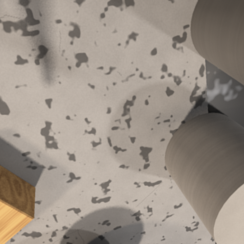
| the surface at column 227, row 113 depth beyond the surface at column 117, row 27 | 4.8 centimetres. |
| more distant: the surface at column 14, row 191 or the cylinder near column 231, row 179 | The surface at column 14, row 191. |
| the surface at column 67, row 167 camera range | 17.4 centimetres. |
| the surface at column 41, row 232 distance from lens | 19.3 centimetres. |
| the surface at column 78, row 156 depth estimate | 17.3 centimetres. |
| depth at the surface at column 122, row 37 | 14.6 centimetres. |
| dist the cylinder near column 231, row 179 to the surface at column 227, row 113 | 7.2 centimetres. |
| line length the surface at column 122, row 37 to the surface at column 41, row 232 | 14.8 centimetres. |
